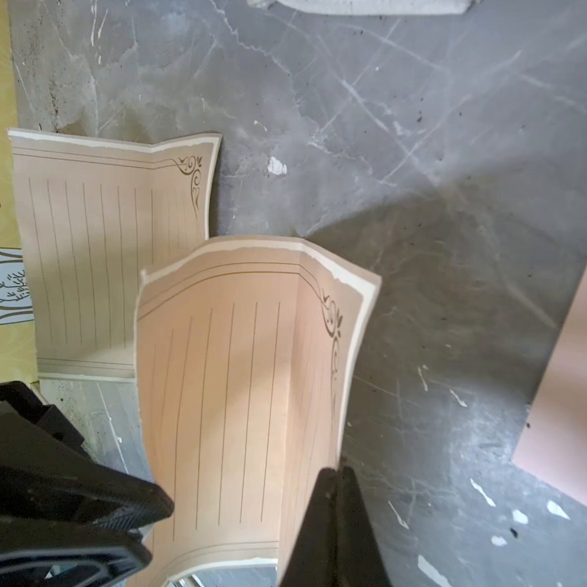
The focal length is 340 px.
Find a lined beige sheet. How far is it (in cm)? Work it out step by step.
Position in the image: (110, 200)
Endpoints: (109, 377), (114, 141)
Apparent size = √((114 - 109)² + (377 - 141)²) = 236 px
Physical size ≈ 18.1 cm
Distance from the camera = focal length × physical size / apparent size = 340 × 18.1 / 236 = 26.1 cm
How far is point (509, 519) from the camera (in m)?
0.123
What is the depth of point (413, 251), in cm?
13.8
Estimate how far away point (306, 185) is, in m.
0.171
